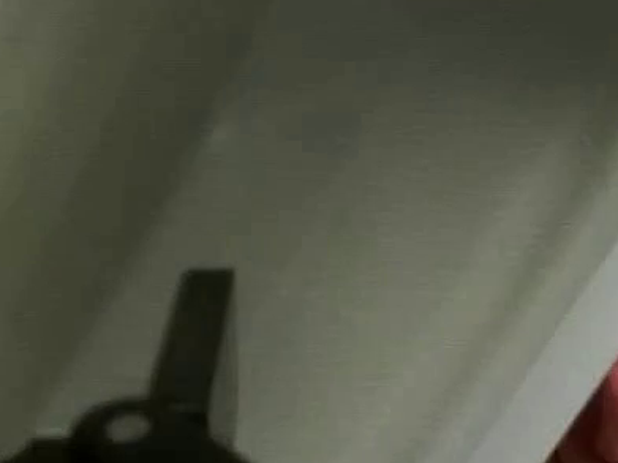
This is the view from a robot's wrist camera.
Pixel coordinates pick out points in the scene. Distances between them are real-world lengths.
Query: Distance of point (329, 179) relative to point (418, 75)?
Result: Best guess: 4.4 cm.
Query: Estimate the camera's range to point (64, 187).
Result: It's about 40.7 cm away.
Query: Need depth of point (313, 417) from the camera.
Result: Depth: 37.9 cm.
Query: From where this photo was taken, how far away is point (255, 57)?
Result: Maybe 37.2 cm.
Query: What's the depth of point (329, 179) in this frame?
Result: Maybe 36.9 cm.
Query: I need to know if point (248, 188) is closer than 80 cm to the camera. Return a boolean.
Result: True
Query: What is the depth value of point (511, 158)?
Result: Close to 34.6 cm.
Query: Point (418, 75) is how far from the camera?
Result: About 35.3 cm from the camera.
